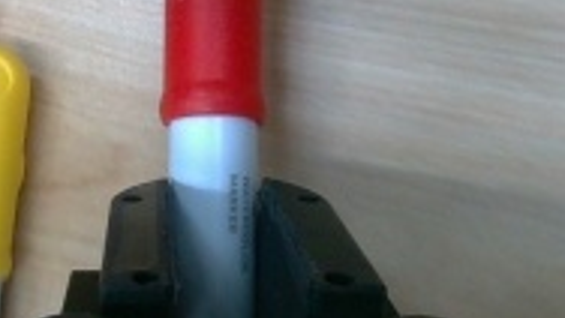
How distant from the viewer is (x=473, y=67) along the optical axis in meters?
0.12

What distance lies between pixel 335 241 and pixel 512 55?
0.185 ft

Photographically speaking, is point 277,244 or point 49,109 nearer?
point 277,244

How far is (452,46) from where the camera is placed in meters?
0.12

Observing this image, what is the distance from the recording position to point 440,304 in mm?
116

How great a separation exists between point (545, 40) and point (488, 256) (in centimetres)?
3.7

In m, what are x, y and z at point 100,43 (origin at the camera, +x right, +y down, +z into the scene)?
(-0.038, -0.024, 0.135)

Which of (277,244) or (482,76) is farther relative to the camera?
(482,76)

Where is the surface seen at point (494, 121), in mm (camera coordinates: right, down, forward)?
(35, -6, 120)

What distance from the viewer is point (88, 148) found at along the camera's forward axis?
13.1 centimetres

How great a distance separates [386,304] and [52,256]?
78mm

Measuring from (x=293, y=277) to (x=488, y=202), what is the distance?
5.0 cm

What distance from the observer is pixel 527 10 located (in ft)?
0.40

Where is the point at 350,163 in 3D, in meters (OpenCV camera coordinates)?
(0.011, 0.001, 0.123)

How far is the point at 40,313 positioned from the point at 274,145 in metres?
0.06

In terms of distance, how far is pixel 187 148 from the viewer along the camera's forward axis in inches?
3.76

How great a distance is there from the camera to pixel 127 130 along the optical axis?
13.1 cm

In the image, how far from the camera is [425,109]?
122 millimetres

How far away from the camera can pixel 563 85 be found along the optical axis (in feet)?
0.39

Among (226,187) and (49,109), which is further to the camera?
(49,109)
